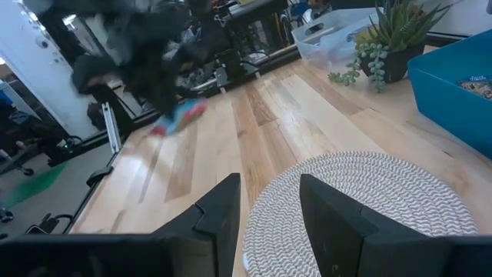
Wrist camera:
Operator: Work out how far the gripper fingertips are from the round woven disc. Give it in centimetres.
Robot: 18.8
